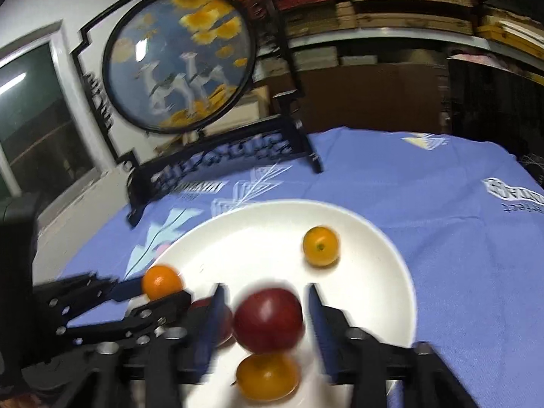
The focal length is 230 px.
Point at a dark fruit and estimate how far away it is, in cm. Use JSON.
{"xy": [268, 320], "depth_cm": 9.2}
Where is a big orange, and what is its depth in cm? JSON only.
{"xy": [162, 280], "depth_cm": 16.4}
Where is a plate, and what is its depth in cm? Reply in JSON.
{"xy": [245, 248], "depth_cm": 25.8}
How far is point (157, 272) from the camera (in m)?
0.167
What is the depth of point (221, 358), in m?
0.167
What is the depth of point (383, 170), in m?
0.323
